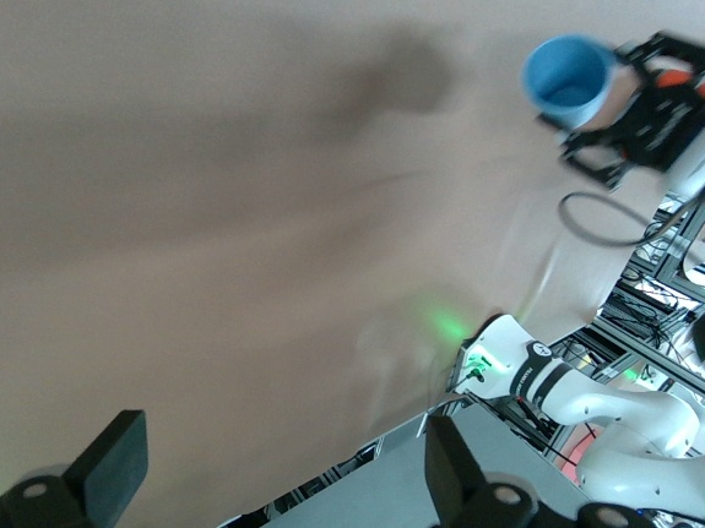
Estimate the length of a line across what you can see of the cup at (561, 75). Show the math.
Real size: about 7.9 cm
Endpoints: (526, 58), (606, 98)
Apparent size = sqrt((606 - 526)^2 + (98 - 58)^2) = 89 px
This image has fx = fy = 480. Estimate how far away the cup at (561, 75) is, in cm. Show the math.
Distance from the camera = focal length * real size / apparent size = 480 * 7.9 / 89 = 42.6 cm
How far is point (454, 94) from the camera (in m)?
0.62
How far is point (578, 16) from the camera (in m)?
0.69
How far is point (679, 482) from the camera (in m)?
0.67
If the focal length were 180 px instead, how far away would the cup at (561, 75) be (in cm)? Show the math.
Distance from the camera = focal length * real size / apparent size = 180 * 7.9 / 89 = 16.0 cm
